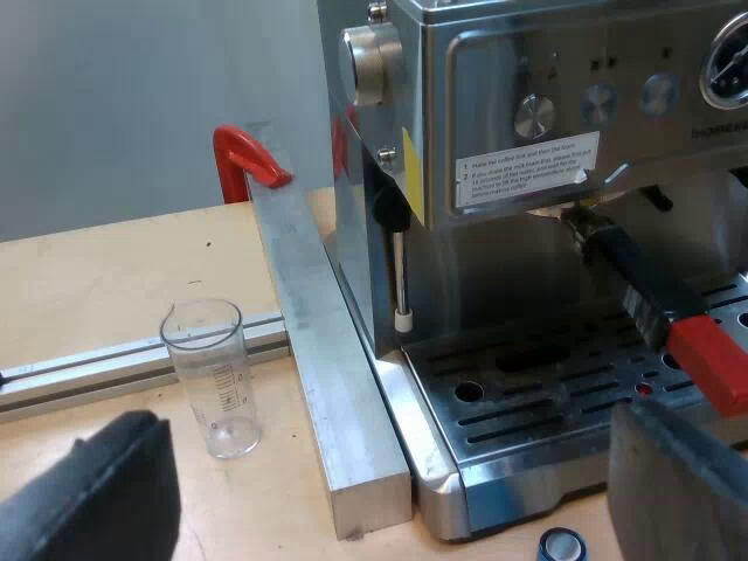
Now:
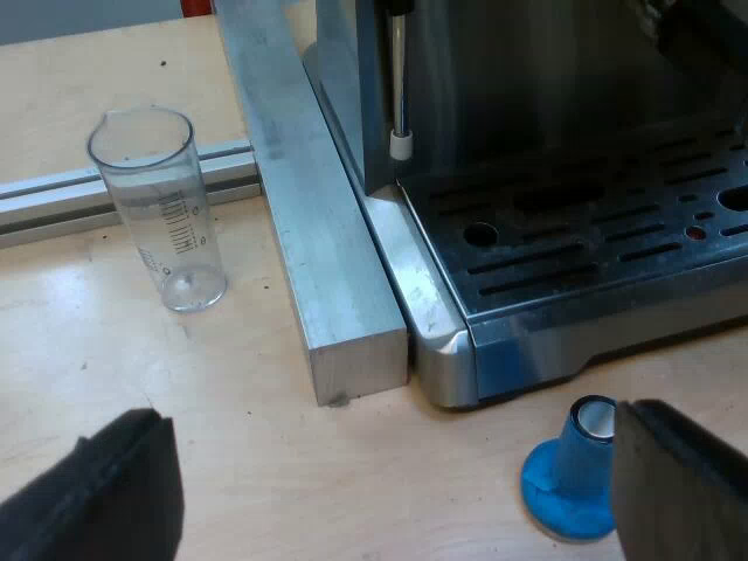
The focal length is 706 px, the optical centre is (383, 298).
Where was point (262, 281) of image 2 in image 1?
[290, 430]
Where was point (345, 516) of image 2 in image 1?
out of view
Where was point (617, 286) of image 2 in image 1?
[580, 435]
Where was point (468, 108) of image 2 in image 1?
[455, 291]
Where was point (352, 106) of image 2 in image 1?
[364, 290]
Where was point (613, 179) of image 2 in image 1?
[576, 343]
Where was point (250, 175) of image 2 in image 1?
[281, 340]
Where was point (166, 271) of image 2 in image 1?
[214, 426]
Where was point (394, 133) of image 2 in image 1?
[397, 312]
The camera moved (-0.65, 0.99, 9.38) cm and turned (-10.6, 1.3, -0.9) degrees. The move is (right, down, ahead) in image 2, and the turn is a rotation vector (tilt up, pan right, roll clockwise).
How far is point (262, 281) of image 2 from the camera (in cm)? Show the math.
Same point in image 1: (290, 430)
Lens distortion: small
Corrected for the turn = (290, 430) rotated by (10.6, -1.3, 0.9) degrees = (274, 297)
Shift in y = 297 − 281 = 16 px
Pixels from centre = 297 − 298 = -1 px
Depth = (focal length × move down − pixels from centre × move ahead) ÷ shift = (706 × 0.99 − (-1) × 9.38) ÷ 16 = (698.94 − (-9.38)) ÷ 16 = 708.32 ÷ 16 = 44.3 cm
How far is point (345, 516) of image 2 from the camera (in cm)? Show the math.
Same point in image 1: out of view, so can't triangulate
Depth ≈ 34.1 cm
